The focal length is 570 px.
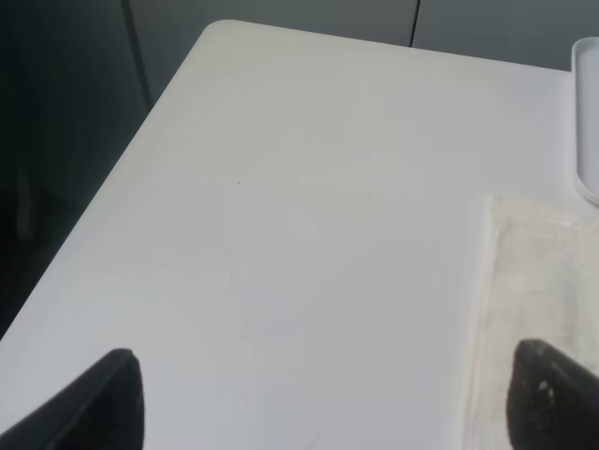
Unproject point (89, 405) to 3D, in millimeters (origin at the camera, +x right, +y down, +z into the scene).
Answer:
(-36, 29, 95)

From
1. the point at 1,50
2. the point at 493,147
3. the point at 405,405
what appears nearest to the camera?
the point at 405,405

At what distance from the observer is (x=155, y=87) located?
83.7 cm

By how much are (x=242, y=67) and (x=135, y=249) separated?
242mm

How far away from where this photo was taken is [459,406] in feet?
1.212

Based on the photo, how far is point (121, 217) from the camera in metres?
0.449

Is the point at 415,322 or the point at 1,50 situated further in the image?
the point at 1,50

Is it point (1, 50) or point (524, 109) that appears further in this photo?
point (1, 50)

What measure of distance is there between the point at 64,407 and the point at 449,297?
360 millimetres

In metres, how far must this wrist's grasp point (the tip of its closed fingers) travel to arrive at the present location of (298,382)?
0.259

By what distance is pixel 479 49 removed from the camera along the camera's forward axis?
0.696 m

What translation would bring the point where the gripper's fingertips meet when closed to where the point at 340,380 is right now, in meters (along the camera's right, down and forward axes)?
(0.020, 0.070, 0.252)

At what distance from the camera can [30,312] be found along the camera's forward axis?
392mm

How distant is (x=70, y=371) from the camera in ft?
1.209

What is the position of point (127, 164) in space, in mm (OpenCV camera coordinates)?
(-150, -54, 484)

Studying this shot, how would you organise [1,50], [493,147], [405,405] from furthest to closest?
[1,50] > [493,147] > [405,405]

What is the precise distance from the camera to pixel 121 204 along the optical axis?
45.6cm

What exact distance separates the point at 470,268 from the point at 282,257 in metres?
0.145

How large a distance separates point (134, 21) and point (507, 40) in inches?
18.63

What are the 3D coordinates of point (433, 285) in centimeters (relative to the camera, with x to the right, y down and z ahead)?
(9.8, 4.3, 42.8)

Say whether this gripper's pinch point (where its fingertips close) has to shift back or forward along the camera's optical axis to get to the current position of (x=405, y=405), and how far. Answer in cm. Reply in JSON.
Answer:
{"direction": "forward", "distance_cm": 24.4}

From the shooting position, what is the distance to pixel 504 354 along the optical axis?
394 millimetres

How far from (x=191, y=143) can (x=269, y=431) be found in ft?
0.867

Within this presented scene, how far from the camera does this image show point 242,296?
411 millimetres

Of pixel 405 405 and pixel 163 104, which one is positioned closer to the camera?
pixel 405 405

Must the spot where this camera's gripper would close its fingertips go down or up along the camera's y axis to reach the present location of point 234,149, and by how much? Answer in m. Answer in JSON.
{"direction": "up", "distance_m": 0.100}

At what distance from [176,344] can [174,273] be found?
0.191 feet
